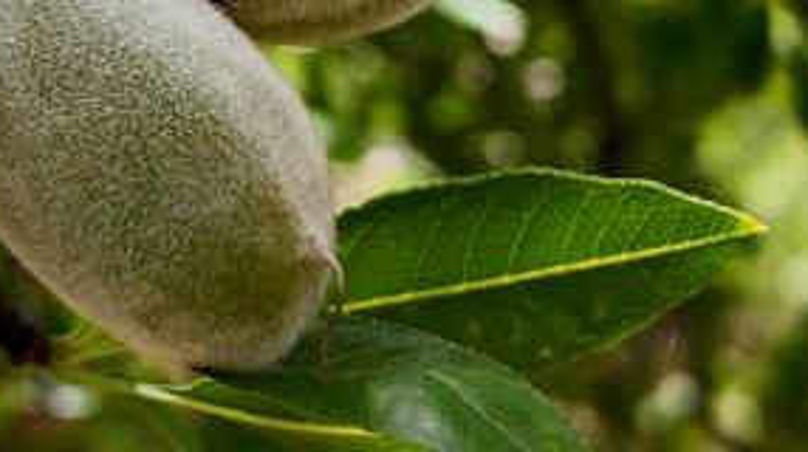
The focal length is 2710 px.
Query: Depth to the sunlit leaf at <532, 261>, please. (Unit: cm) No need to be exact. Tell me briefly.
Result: The camera sees the sunlit leaf at <532, 261> at a depth of 21 centimeters.
